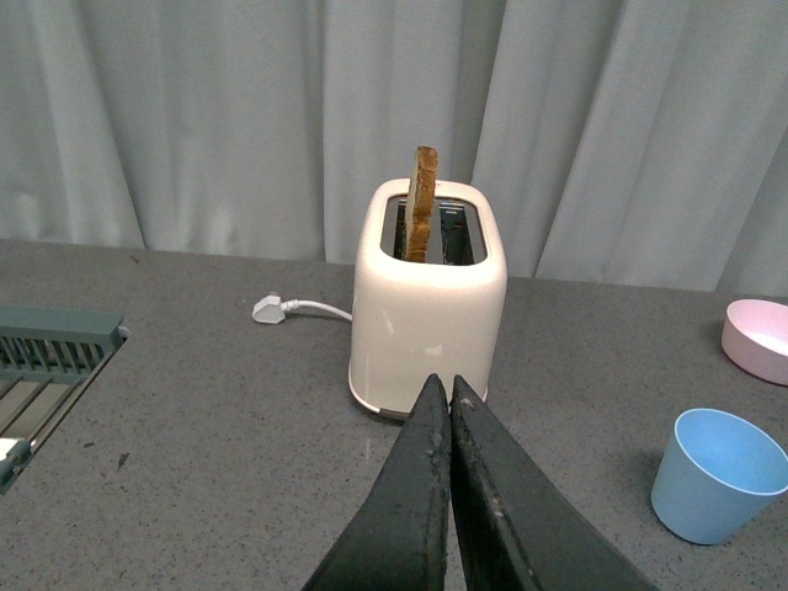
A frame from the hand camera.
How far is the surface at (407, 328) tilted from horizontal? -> 88°
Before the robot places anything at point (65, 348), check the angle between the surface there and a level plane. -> 90°
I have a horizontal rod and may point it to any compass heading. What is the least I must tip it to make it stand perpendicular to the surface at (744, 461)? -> 15°
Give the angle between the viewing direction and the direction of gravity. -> 58°
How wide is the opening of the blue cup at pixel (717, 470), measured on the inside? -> 0.07 m
